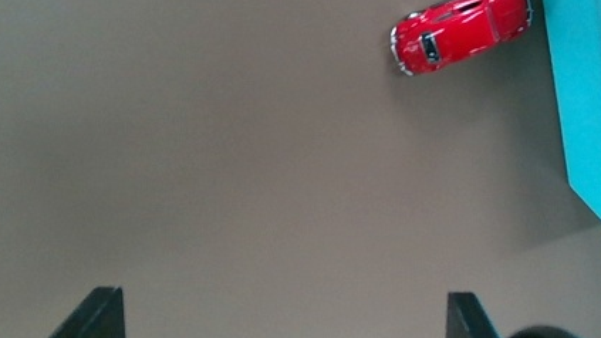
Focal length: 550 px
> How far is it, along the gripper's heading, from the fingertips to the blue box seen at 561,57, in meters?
0.261 m or so.
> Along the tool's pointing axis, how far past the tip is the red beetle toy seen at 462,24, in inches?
Approximately 9.7 in.
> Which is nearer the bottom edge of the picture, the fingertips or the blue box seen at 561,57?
The fingertips are closer to the bottom edge than the blue box seen at 561,57.
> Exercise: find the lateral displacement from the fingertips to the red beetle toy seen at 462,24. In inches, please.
4.4 in right to line up with the red beetle toy seen at 462,24.
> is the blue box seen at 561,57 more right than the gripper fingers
Yes
